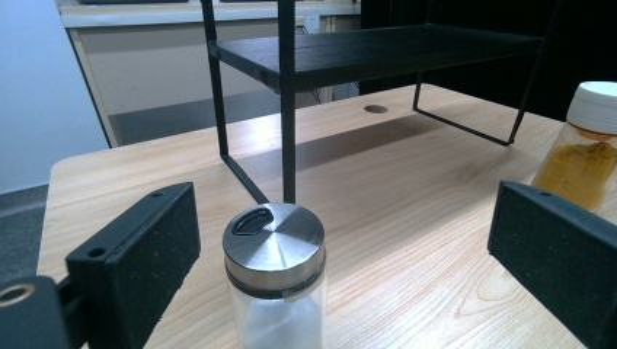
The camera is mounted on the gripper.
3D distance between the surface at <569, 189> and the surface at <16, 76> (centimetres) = 171.0
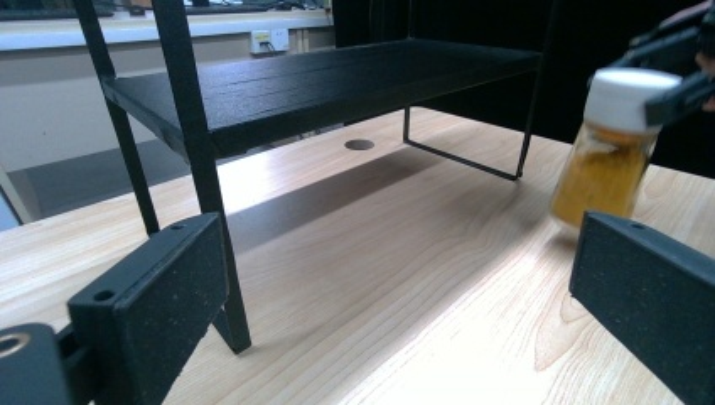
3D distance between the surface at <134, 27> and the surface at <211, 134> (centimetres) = 140.8
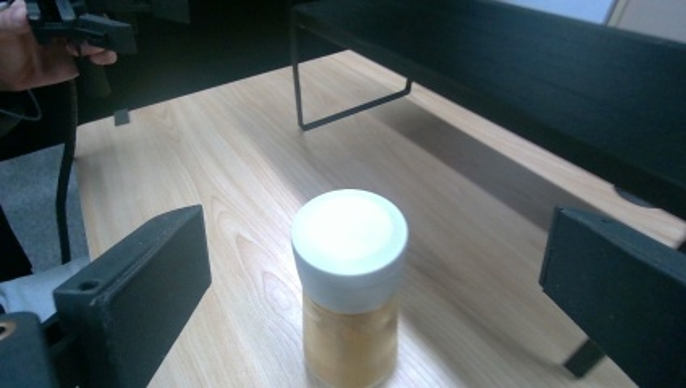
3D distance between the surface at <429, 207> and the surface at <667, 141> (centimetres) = 25.3
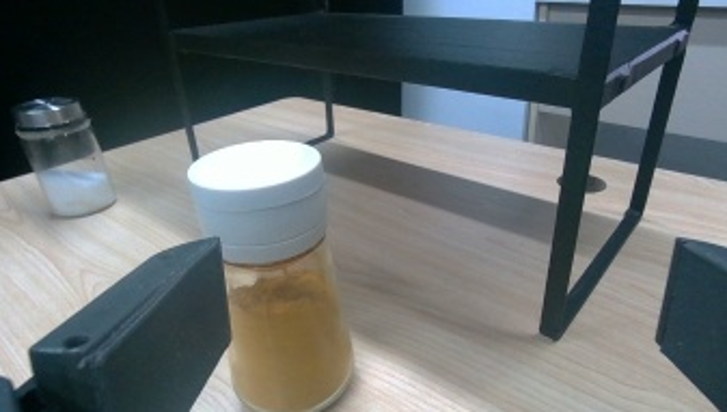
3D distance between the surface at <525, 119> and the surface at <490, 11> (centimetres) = 40.9
